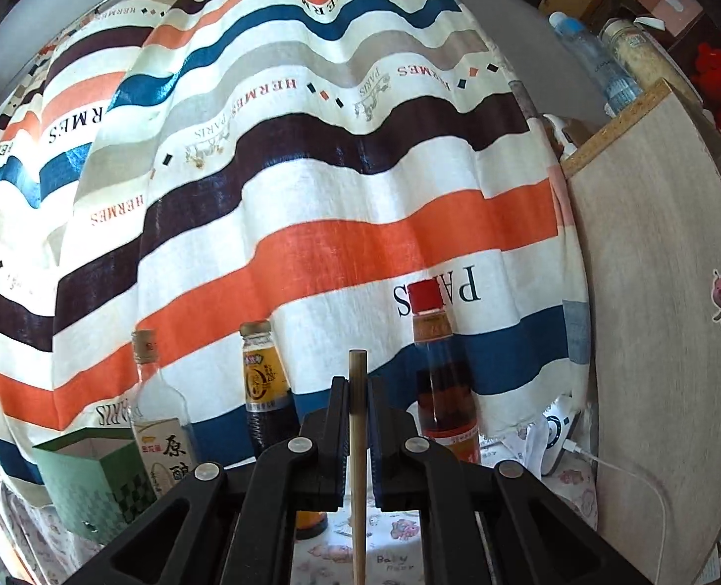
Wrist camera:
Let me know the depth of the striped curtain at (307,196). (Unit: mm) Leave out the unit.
264

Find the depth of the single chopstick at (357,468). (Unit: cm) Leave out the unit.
11.5

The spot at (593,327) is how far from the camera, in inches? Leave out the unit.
9.8

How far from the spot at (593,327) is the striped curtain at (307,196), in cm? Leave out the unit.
31.8

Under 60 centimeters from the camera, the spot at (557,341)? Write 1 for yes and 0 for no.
1

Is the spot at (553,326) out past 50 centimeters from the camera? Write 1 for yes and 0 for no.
0

